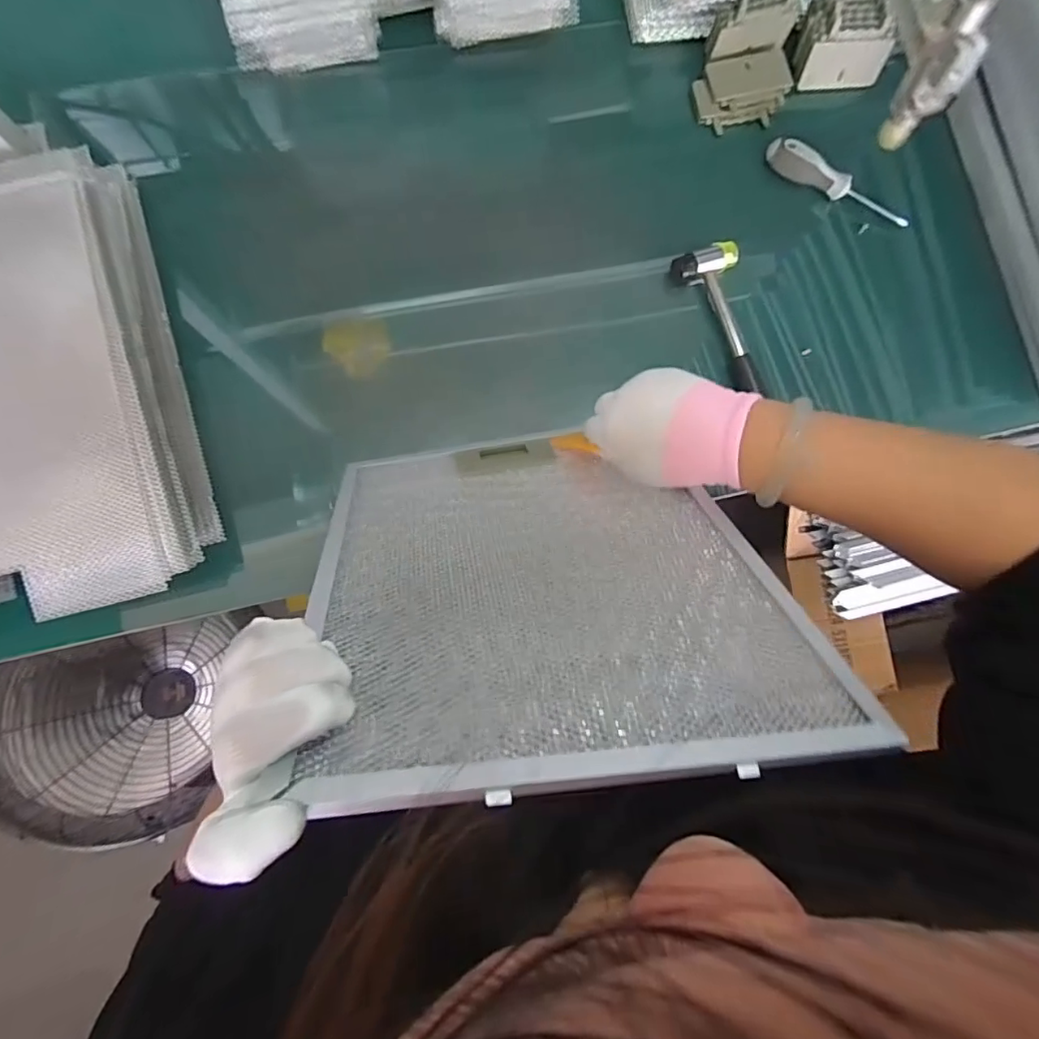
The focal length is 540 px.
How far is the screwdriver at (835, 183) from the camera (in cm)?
54.5
